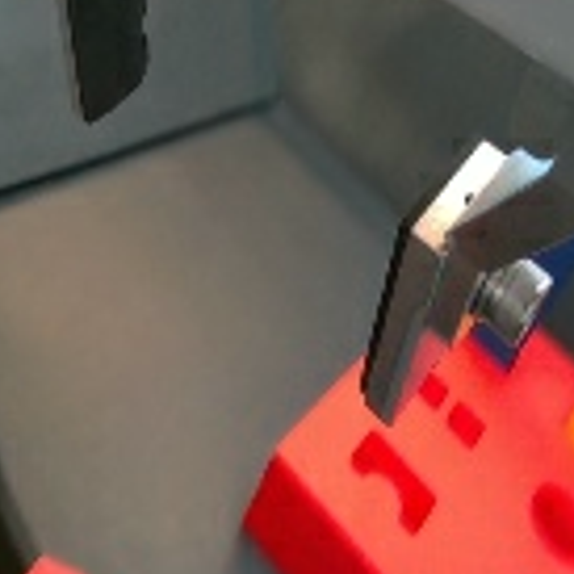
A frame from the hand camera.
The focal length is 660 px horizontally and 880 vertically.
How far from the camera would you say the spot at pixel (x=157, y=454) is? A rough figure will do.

14 inches.

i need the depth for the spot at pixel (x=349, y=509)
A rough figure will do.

12 inches.

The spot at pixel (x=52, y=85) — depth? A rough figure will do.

17 inches.

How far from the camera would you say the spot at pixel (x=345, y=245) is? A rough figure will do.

21 inches.

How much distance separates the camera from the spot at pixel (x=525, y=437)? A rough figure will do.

16 inches.

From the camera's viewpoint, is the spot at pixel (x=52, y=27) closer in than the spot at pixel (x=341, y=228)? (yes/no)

Yes.

